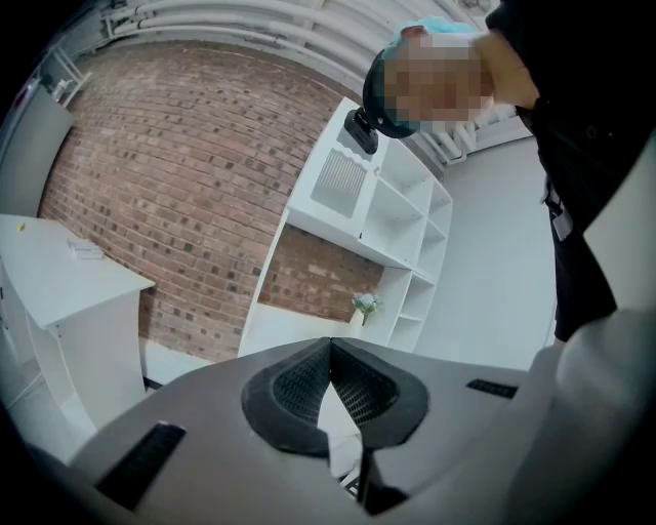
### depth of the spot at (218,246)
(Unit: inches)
Maybe 26.3 in.

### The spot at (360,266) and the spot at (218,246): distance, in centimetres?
Straight line: 82.0 cm.

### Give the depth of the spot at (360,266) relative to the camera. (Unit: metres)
That's 0.988 m.

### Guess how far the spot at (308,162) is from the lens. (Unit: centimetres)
Around 51.4 cm.

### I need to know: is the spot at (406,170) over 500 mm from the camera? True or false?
True

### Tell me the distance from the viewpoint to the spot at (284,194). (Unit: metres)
0.775 m from the camera.

